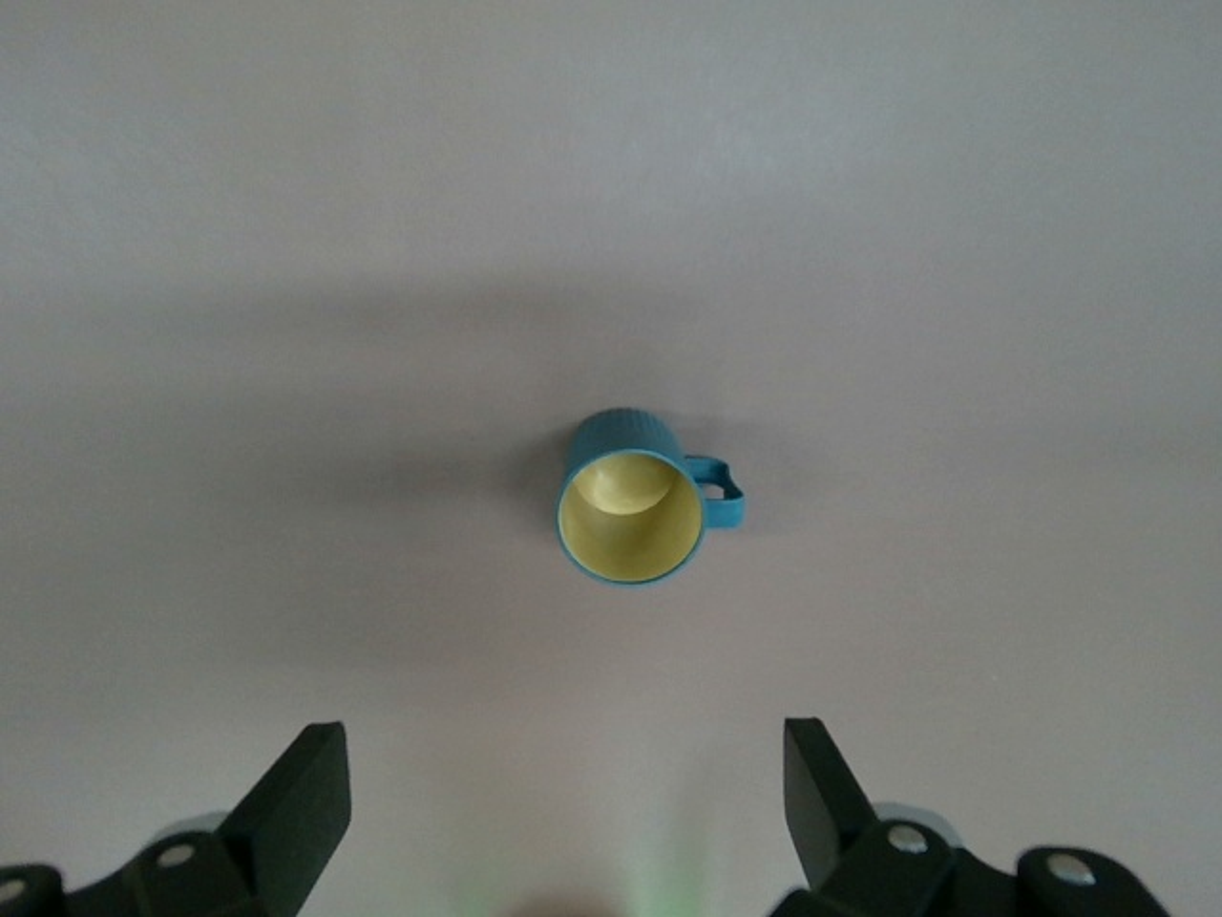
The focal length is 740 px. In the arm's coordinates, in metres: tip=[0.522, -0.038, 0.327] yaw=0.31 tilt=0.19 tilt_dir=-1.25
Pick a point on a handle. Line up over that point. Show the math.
Handle: at (722, 511)
Going straight down, the gripper lands at: (592, 398)
Offset right in the picture: about 0.075 m
Offset up in the picture: about -0.049 m
Picture right, in the arm's axes = (cos(yaw), sin(yaw)) = (cos(0.31), sin(0.31)) = (0.952, 0.305)
Picture up, in the arm's axes = (-sin(yaw), cos(yaw)) = (-0.305, 0.952)
Move = offset right * picture right + offset up * picture up = 0.075 * (0.952, 0.305) + (-0.049) * (-0.305, 0.952) = (0.086, -0.024) m
Target = tip + move = (0.522, -0.038) + (0.086, -0.024) = (0.608, -0.062) m
Distance to move = sqrt(0.086^2 + (-0.024)^2) = 0.089 m
Lined up before the move (within 0.02 m)? 0.089 >= 0.02, so no
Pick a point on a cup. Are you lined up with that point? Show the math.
Cup: at (634, 507)
Going straight down, the gripper lands at: (592, 398)
Offset right in the picture: about 0.027 m
Offset up in the picture: about -0.076 m
Picture right, in the arm's axes = (cos(yaw), sin(yaw)) = (cos(0.31), sin(0.31)) = (0.952, 0.305)
Picture up, in the arm's axes = (-sin(yaw), cos(yaw)) = (-0.305, 0.952)
Move = offset right * picture right + offset up * picture up = 0.027 * (0.952, 0.305) + (-0.076) * (-0.305, 0.952) = (0.049, -0.064) m
Target = tip + move = (0.522, -0.038) + (0.049, -0.064) = (0.571, -0.102) m
Distance to move = sqrt(0.049^2 + (-0.064)^2) = 0.081 m
Lined up (within 0.02 m)? 0.081 >= 0.02, so no
